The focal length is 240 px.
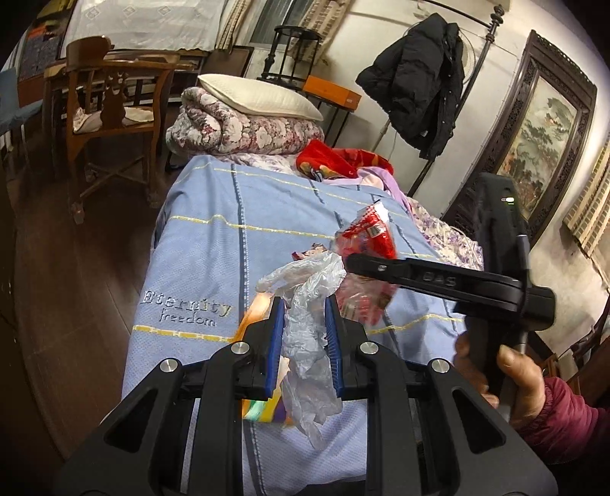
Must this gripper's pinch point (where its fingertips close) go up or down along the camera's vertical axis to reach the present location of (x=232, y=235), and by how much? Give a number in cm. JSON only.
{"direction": "up", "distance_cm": 4.5}

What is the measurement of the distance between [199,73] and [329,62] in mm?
1920

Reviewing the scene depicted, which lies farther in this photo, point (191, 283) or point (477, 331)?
point (191, 283)

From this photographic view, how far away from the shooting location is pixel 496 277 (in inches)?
4.01

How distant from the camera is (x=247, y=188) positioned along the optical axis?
378mm

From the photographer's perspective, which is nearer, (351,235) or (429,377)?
(429,377)

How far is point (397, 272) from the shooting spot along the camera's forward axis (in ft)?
0.510

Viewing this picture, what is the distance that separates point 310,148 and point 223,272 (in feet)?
3.375

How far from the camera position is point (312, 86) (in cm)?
131.6

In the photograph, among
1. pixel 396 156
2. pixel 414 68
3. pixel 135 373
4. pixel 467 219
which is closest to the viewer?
pixel 135 373

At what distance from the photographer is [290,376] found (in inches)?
4.27

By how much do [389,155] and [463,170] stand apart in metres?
0.530

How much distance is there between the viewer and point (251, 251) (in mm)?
274

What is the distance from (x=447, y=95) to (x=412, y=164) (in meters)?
0.584

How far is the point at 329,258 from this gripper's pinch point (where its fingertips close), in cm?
3.3

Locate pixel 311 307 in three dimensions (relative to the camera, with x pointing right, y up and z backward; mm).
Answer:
(3, -34, -123)

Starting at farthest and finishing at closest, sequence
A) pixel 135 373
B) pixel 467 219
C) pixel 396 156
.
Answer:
pixel 396 156, pixel 467 219, pixel 135 373

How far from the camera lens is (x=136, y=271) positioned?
70.2cm

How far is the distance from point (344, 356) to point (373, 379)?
15 millimetres

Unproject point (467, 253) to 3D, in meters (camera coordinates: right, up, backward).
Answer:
(0.759, -0.047, -0.911)

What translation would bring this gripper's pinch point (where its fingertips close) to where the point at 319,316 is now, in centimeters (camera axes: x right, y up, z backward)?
(0.7, -0.4, 1.1)

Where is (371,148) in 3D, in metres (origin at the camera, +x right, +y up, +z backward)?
(0.427, 0.615, -1.394)

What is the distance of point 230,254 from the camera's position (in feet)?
0.846

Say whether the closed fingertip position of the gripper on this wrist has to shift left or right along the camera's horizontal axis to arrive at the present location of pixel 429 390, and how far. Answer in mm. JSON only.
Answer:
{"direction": "right", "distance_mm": 40}

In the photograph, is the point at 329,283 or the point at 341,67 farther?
the point at 341,67

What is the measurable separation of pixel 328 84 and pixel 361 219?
140.5 cm

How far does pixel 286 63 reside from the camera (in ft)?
5.206
